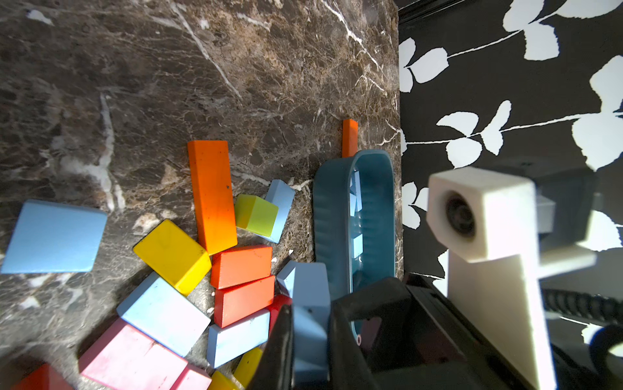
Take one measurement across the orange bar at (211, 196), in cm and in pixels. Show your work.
True span ≈ 3.0 cm
Edge pixels: (194, 199), (232, 194)
Span in the image = √((232 - 194)² + (199 - 194)²) = 38 px
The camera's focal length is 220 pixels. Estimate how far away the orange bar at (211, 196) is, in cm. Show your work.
Distance = focal length × true span / span in the image = 220 × 3.0 / 38 = 17.4 cm
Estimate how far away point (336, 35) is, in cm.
34.6
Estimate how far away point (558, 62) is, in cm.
46.3
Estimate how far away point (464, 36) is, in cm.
55.2
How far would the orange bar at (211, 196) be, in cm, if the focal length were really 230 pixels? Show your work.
Distance = focal length × true span / span in the image = 230 × 3.0 / 38 = 18.2 cm
